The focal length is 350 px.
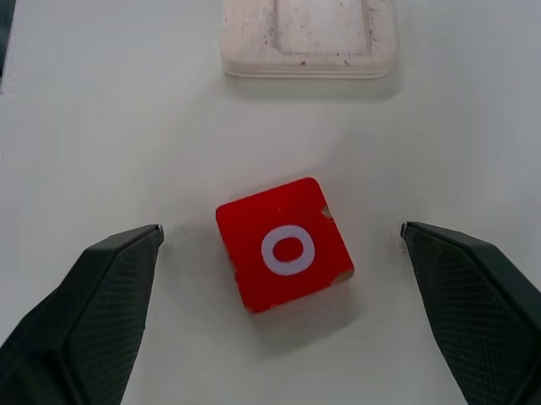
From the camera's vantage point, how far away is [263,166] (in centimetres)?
11.4

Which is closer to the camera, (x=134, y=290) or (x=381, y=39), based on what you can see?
(x=134, y=290)

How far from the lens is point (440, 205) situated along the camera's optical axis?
0.11 m

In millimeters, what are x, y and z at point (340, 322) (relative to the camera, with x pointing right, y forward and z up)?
(20, 101, -35)

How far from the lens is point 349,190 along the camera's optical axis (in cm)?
11.2

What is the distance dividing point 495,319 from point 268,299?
0.05 metres

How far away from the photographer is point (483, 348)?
0.07 metres

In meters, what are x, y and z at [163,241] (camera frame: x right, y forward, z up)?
(-0.033, 0.108, -0.012)

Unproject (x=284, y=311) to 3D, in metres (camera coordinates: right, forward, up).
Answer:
(0.004, 0.102, -0.032)

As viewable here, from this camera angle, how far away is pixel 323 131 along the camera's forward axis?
11.6 cm

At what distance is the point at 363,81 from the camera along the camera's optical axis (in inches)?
4.71

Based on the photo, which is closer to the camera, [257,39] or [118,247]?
[118,247]

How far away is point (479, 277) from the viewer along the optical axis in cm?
6.8

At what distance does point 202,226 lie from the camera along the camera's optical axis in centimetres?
10.9

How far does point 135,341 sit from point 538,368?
0.257 ft

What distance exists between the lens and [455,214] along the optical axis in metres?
0.11

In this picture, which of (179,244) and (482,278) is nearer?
(482,278)

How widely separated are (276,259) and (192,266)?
1.08 inches

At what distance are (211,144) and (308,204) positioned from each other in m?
0.04
